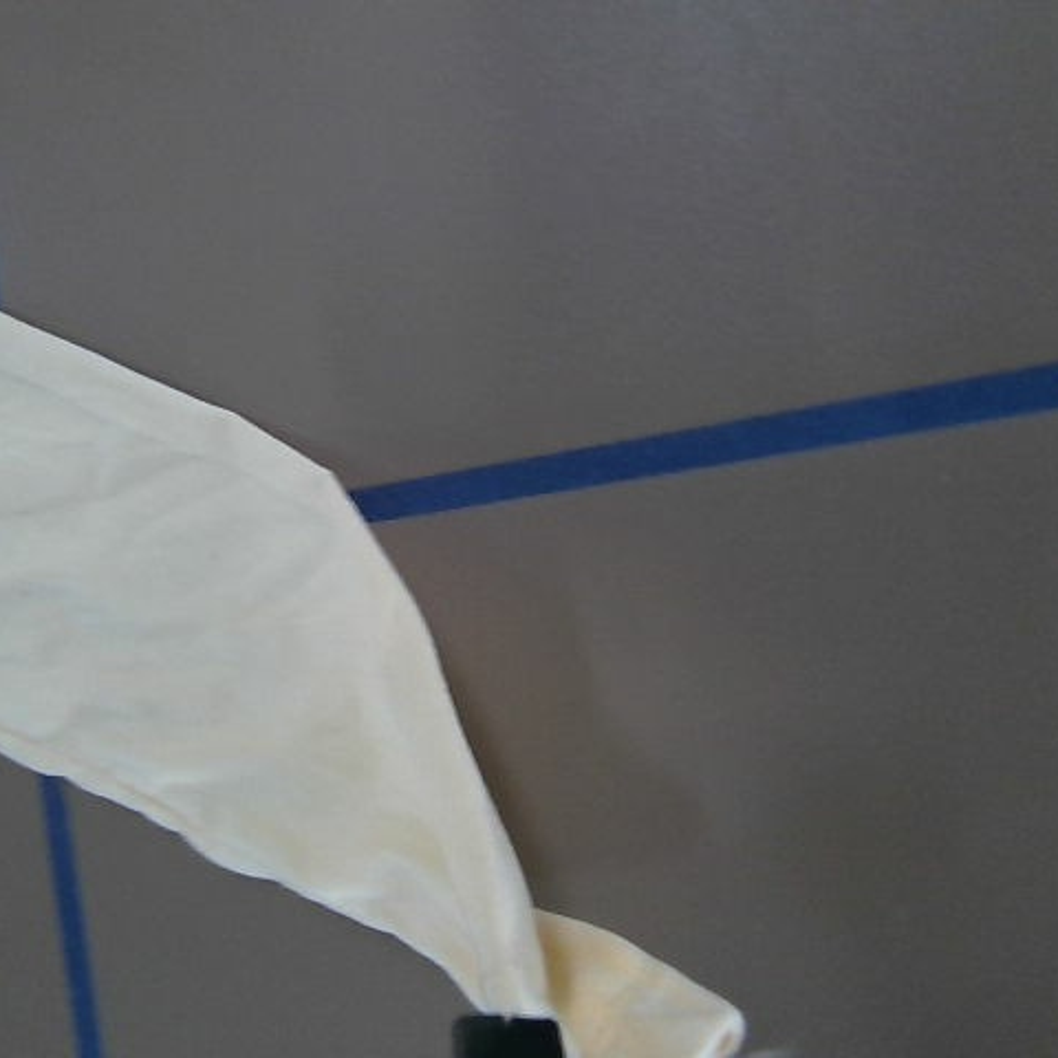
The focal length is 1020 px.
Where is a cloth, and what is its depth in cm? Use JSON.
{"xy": [42, 549], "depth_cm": 30.8}
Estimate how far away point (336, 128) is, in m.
0.278
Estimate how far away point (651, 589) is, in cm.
25.2
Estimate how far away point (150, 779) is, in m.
0.296
